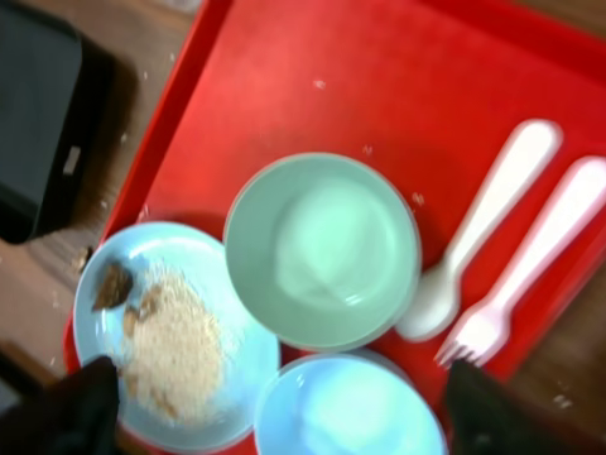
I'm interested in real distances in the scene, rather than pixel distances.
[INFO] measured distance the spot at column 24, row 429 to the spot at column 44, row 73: 377 mm
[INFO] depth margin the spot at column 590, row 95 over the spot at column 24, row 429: 187 mm
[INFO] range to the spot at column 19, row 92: 353 mm
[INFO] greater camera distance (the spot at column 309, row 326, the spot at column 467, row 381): The spot at column 309, row 326
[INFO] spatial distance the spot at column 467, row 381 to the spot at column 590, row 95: 237 mm
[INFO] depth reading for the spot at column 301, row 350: 309 mm
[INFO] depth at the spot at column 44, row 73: 344 mm
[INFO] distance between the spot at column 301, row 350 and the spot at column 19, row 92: 335 mm
